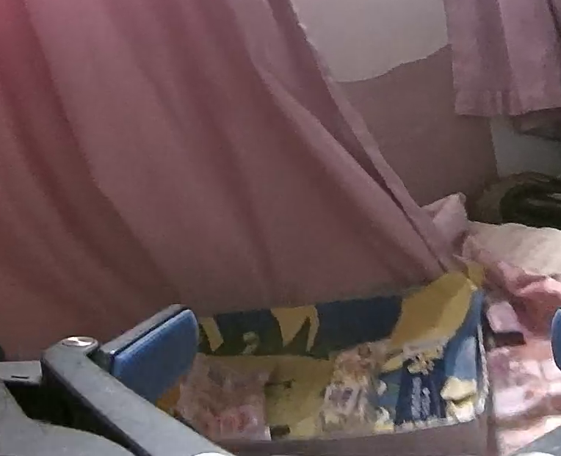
Point 341,178 appears at a camera distance of 0.554 m.
Point 281,272 appears at a camera distance of 0.641 m.
Point 92,46 appears at a camera distance of 0.550 m.
